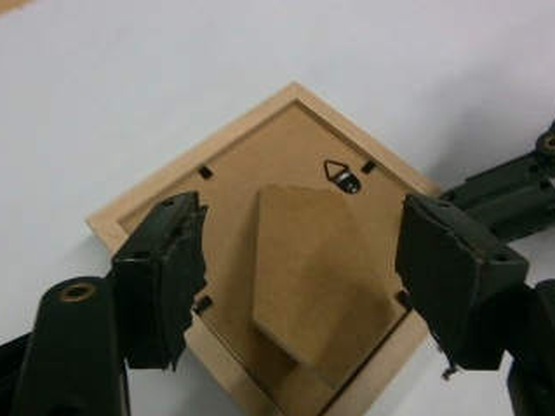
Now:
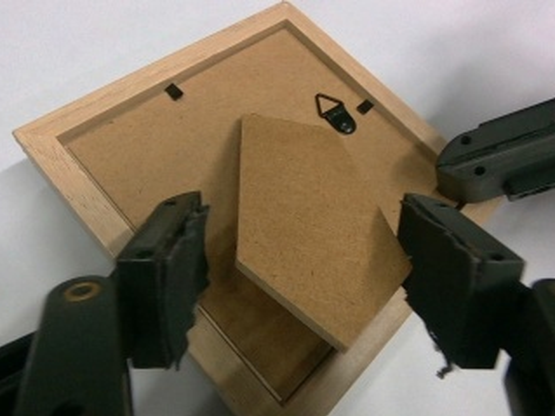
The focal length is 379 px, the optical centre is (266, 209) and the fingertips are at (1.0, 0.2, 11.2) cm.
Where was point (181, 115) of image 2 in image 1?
[212, 192]
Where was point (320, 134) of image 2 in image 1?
[327, 198]
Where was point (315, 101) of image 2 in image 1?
[324, 167]
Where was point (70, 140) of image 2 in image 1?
[127, 221]
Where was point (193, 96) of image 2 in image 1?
[221, 175]
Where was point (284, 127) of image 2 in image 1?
[296, 195]
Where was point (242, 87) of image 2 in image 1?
[261, 162]
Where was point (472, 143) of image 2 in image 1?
[457, 198]
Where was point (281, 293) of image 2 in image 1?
[286, 343]
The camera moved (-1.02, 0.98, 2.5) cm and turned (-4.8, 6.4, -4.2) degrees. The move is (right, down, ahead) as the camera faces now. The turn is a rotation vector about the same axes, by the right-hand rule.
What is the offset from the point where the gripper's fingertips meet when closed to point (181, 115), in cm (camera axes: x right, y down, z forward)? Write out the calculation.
Same point in image 1: (212, 192)
Lens distortion: small
Without the rotation = (212, 192) rotated by (4.8, -6.4, 4.2) degrees = (170, 154)
Parallax in y = 154 - 115 = 39 px
Pixels from centre = 154 - 209 = -55 px
Depth = (focal length * move down - pixels from centre * move ahead) / parallax = (379 * 0.98 - (-55) * 2.5) / 39 = (371.42 - (-137.5)) / 39 = 508.92 / 39 = 13.0 cm
Right of the camera = (x - centre x) * depth / focal length = (181 - 266) * 13.0 / 379 = -2.9 cm
Down from the camera = (y - centre y) * depth / focal length = (115 - 209) * 13.0 / 379 = -3.2 cm
Offset = (right, down, depth) - fingertips = (-2.9, -3.2, 13.0) - (1.0, 0.2, 11.2) = (-3.9, -3.4, 1.8) cm
Between the fingers? no
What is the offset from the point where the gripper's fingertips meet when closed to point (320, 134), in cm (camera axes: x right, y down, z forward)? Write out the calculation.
Same point in image 1: (327, 198)
Lens distortion: small
Without the rotation = (327, 198) rotated by (4.8, -6.4, 4.2) degrees = (286, 169)
Parallax in y = 169 - 134 = 35 px
Pixels from centre = 169 - 209 = -40 px
Depth = (focal length * move down - pixels from centre * move ahead) / parallax = (379 * 0.98 - (-40) * 2.5) / 35 = (371.42 - (-100)) / 35 = 471.42 / 35 = 13.5 cm
Right of the camera = (x - centre x) * depth / focal length = (320 - 266) * 13.5 / 379 = 1.9 cm
Down from the camera = (y - centre y) * depth / focal length = (134 - 209) * 13.5 / 379 = -2.7 cm
Offset = (right, down, depth) - fingertips = (1.9, -2.7, 13.5) - (1.0, 0.2, 11.2) = (0.9, -2.9, 2.3) cm
Between the fingers? no
